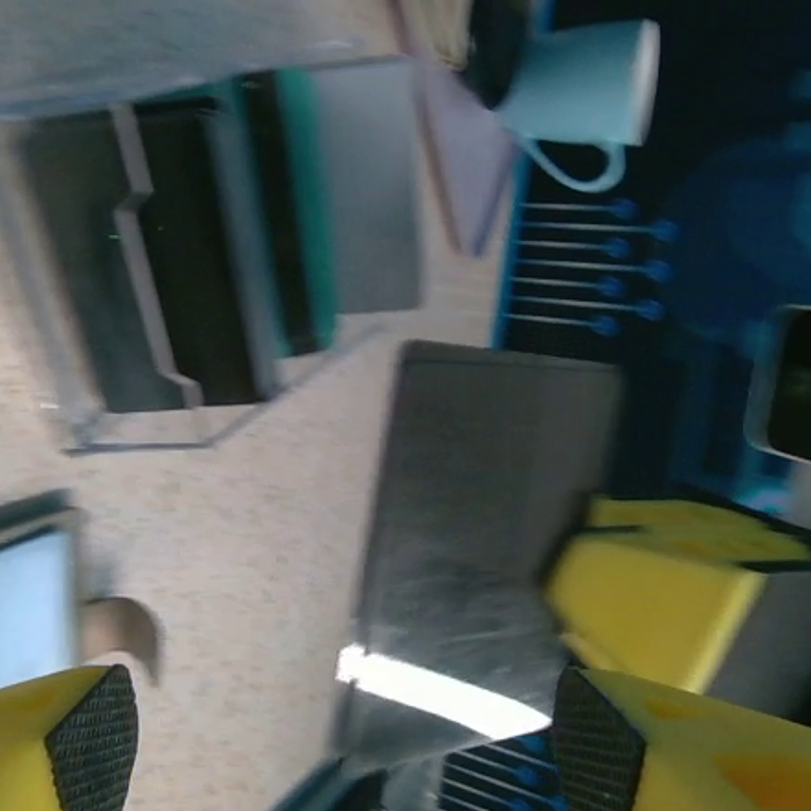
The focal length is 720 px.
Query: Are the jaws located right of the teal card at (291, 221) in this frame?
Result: yes
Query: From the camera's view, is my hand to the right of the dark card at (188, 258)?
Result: yes
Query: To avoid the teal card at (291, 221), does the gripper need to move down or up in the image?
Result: down
